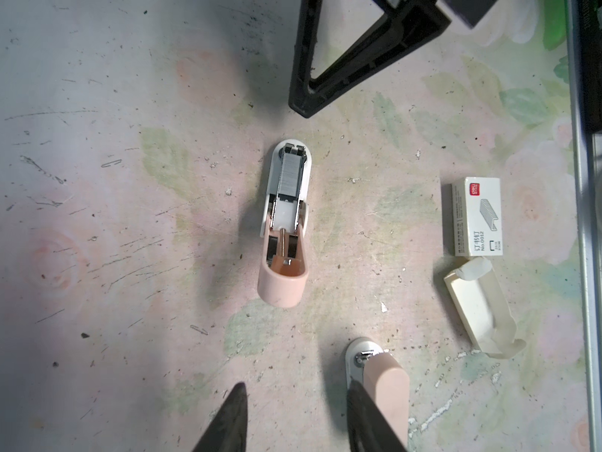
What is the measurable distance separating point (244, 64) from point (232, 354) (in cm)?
18.6

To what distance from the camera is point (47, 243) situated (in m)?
0.15

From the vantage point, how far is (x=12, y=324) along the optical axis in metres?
0.14

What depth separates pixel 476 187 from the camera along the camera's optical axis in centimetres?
19.4

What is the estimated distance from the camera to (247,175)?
0.18 metres

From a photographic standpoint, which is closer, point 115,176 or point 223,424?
point 223,424

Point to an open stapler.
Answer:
[283, 273]

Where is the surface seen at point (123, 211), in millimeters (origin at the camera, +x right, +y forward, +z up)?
(-113, 160, 8)

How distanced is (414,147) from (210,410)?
0.23 meters

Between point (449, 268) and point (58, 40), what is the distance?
0.30 meters

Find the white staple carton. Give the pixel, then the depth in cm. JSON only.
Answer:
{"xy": [477, 217], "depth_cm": 19.1}

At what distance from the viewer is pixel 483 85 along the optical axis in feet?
0.73

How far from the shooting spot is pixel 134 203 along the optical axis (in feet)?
0.53

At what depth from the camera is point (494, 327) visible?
0.629 ft

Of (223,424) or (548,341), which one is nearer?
(223,424)

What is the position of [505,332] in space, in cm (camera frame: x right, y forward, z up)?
(15.7, 19.1, -7.6)

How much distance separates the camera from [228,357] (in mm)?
163

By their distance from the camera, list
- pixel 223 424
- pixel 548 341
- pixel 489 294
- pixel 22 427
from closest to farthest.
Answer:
pixel 223 424 < pixel 22 427 < pixel 489 294 < pixel 548 341

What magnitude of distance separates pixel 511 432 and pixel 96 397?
30.8 cm
